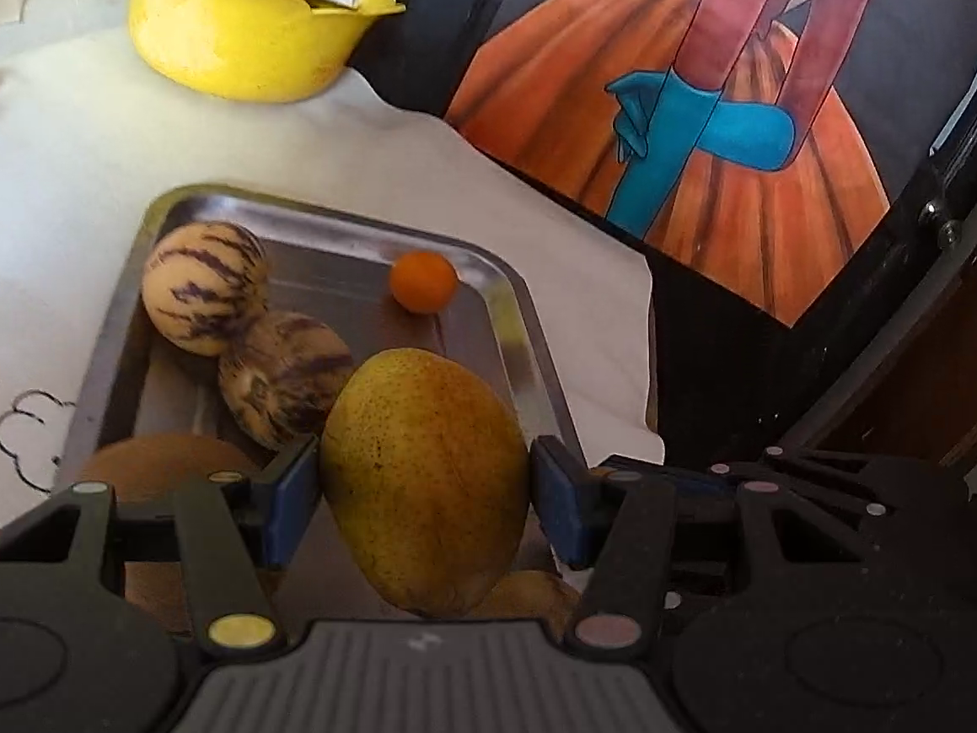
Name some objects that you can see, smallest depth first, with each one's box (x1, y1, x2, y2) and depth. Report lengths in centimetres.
yellow round fruit: [319, 349, 529, 618]; 12.6 cm
brown round fruit: [78, 433, 280, 633]; 14.6 cm
striped pepino melon: [218, 310, 354, 450]; 20.1 cm
striped pepino melon: [142, 222, 269, 356]; 21.3 cm
orange fruit: [389, 251, 459, 315]; 30.3 cm
metal tray: [59, 185, 582, 635]; 32.0 cm

